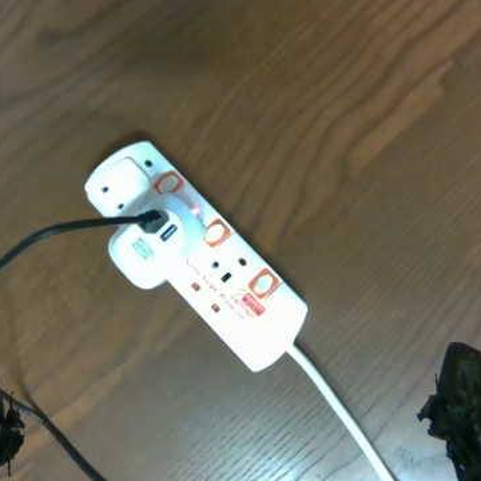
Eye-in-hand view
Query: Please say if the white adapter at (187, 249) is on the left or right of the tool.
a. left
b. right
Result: a
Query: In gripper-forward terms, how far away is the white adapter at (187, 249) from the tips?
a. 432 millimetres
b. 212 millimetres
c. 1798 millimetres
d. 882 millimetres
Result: b
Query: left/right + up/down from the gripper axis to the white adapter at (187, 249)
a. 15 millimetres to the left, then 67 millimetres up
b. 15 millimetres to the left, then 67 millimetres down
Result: b
